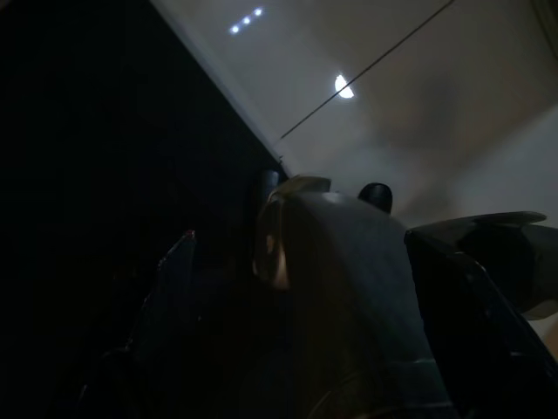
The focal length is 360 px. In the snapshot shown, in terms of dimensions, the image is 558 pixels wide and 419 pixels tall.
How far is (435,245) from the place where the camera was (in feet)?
0.313

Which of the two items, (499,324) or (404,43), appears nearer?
(499,324)

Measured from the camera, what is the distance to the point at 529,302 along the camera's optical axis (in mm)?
296

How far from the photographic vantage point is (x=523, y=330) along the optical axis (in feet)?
0.225

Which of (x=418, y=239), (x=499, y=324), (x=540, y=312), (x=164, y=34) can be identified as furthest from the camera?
(x=164, y=34)

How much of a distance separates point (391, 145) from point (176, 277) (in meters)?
0.608

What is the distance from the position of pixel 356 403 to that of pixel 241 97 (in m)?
0.548

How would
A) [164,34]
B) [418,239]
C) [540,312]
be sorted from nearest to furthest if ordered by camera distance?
[418,239], [540,312], [164,34]

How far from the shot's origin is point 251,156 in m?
0.598

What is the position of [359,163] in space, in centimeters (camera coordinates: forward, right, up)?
(63.7, 14.1, 7.7)

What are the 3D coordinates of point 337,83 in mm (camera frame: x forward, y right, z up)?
(610, 98, 213)

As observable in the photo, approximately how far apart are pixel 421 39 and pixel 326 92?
0.650 feet

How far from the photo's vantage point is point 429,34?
62.3 cm

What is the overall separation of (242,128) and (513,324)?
553 mm

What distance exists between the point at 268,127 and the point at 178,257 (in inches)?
20.90

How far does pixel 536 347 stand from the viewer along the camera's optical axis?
0.216 ft

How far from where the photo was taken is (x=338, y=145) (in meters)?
0.628

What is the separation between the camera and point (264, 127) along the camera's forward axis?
60.2cm

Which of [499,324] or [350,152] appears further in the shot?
[350,152]

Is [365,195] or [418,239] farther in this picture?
[365,195]

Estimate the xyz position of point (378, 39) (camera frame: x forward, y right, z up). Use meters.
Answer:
(0.607, 0.168, 0.288)

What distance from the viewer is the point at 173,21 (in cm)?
54.0

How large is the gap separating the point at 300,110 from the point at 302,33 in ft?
0.409
